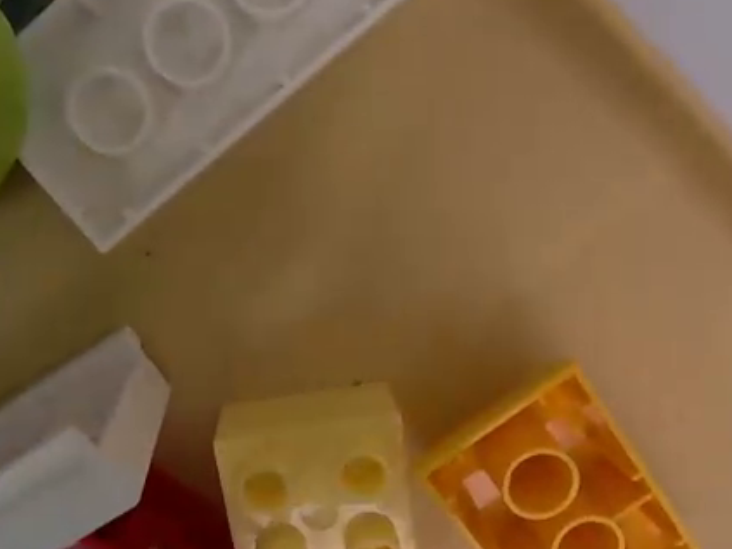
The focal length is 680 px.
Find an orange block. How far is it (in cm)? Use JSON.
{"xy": [542, 478], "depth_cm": 11.9}
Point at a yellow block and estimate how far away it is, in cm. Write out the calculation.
Pixel: (310, 465)
Edge pixels: (230, 521), (407, 496)
Size in the image = √((407 − 230)² + (521 − 496)²) = 179 px
True size ≈ 3.1 cm
Distance from the camera = focal length × true size ÷ size in the image = 680 × 3.1 ÷ 179 = 11.8 cm
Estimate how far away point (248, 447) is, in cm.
11.5
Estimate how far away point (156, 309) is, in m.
0.127
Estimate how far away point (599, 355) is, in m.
0.133
